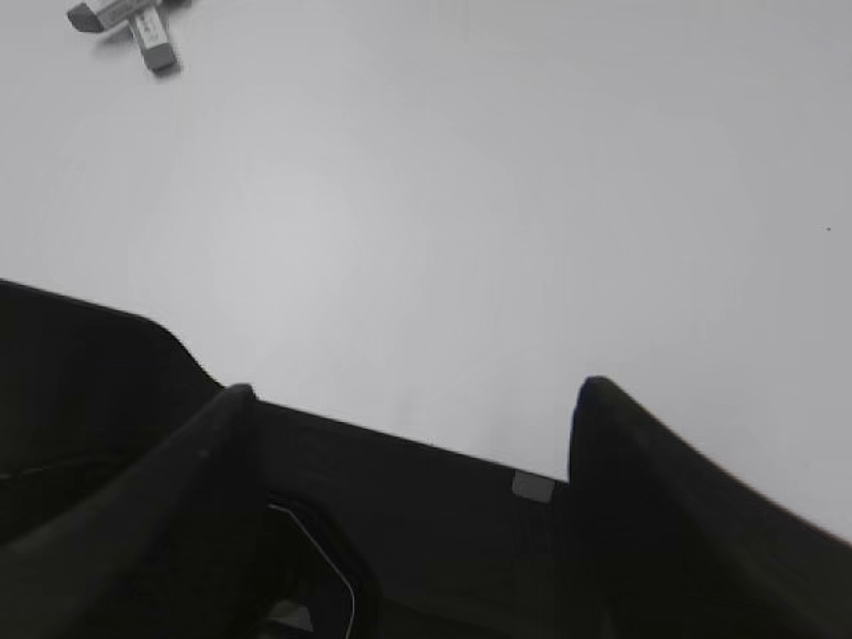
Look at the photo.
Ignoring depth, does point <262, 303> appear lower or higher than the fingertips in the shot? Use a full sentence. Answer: Point <262, 303> is higher in the shot.
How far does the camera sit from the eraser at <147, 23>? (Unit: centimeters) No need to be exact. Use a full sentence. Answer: The camera's distance to the eraser at <147, 23> comes out to 35 cm.
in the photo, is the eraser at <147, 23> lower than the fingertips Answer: No.
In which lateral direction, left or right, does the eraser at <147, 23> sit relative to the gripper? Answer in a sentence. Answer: To bring the tool in line with the eraser at <147, 23>, nudge it left.
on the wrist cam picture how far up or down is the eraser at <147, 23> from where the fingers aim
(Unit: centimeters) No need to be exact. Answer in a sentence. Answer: To line the gripper up with the eraser at <147, 23> in its own frame, it must move 6 cm up.
